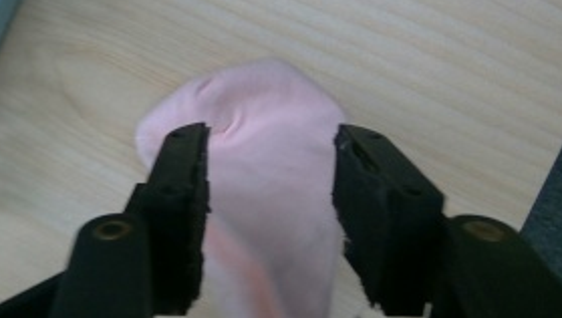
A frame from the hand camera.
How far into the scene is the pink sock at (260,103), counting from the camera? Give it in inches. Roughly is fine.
7 inches
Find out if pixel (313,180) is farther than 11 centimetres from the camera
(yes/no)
yes
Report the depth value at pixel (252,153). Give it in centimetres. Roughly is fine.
19 centimetres
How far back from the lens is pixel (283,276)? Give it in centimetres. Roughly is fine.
19 centimetres
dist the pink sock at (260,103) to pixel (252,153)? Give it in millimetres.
22 millimetres
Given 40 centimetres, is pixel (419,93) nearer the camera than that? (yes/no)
yes
